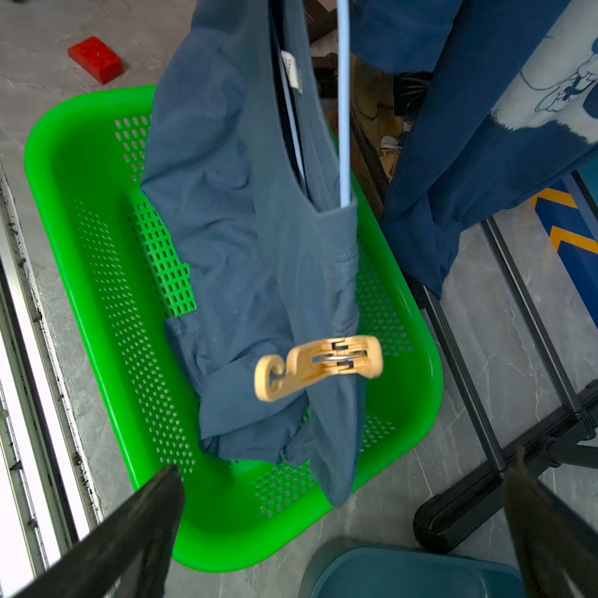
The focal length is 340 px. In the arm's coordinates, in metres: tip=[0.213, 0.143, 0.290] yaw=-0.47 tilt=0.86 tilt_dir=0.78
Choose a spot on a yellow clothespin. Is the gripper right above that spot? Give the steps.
Yellow clothespin: pixel (325, 358)
Going straight down, the gripper lands at: (251, 437)
Gap right in the image ~ 0.002 m
Gap up in the image ~ 0.038 m
Image right, in the arm's axes = (cos(yaw), sin(yaw)) = (cos(-0.47), sin(-0.47)) = (0.892, -0.453)
Image up, in the arm's axes = (-sin(yaw), cos(yaw)) = (0.453, 0.892)
Move = gap right * image right + gap up * image up = 0.002 * (0.892, -0.453) + 0.038 * (0.453, 0.892) = (0.019, 0.033) m
New position = tip + move = (0.213, 0.143) + (0.019, 0.033) = (0.232, 0.176) m
Length of the move = sqrt(0.019**2 + 0.033**2) = 0.038 m
Lined up (within 0.02 m)? 0.038 >= 0.02, so no
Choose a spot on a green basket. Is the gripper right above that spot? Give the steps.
Green basket: pixel (251, 505)
Going straight down, the gripper lands at: (251, 437)
Gap right in the image ~ 0.003 m
Gap up in the image ~ -0.048 m
Image right, in the arm's axes = (cos(yaw), sin(yaw)) = (cos(-0.47), sin(-0.47)) = (0.892, -0.453)
Image up, in the arm's axes = (-sin(yaw), cos(yaw)) = (0.453, 0.892)
Move = gap right * image right + gap up * image up = 0.003 * (0.892, -0.453) + (-0.048) * (0.453, 0.892) = (-0.019, -0.044) m
New position = tip + move = (0.213, 0.143) + (-0.019, -0.044) = (0.194, 0.099) m
Length of the move = sqrt((-0.019)**2 + (-0.044)**2) = 0.048 m
Lined up (within 0.02 m)? 0.048 >= 0.02, so no
